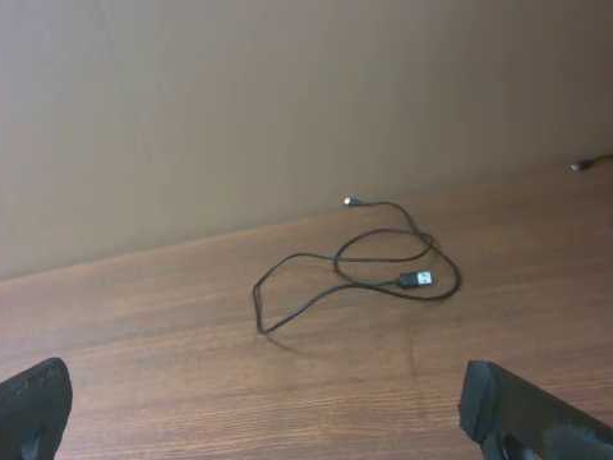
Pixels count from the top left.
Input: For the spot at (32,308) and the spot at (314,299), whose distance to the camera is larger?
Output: I think the spot at (32,308).
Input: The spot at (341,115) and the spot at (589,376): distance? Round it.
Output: They're about 0.42 m apart.
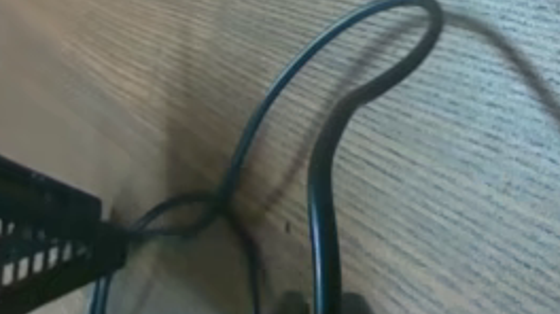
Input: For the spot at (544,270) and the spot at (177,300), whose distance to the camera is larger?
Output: I think the spot at (177,300).
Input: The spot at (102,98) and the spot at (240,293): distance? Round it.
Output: They're about 0.15 m apart.
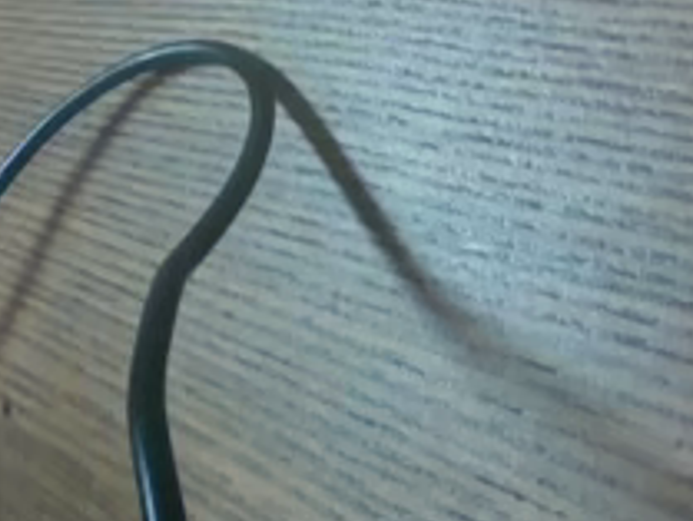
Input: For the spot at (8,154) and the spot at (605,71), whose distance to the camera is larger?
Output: I think the spot at (8,154).
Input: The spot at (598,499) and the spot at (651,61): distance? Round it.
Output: They're about 0.05 m apart.
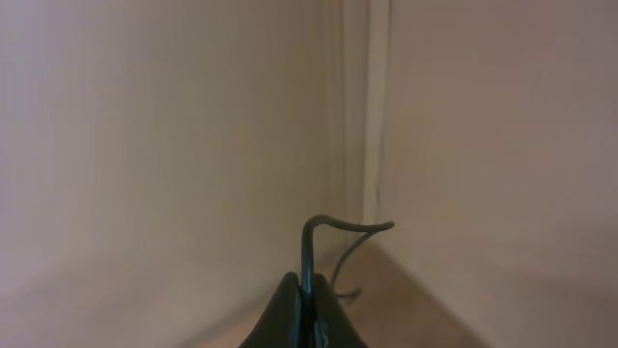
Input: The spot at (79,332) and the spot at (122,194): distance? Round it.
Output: They're about 0.18 m apart.
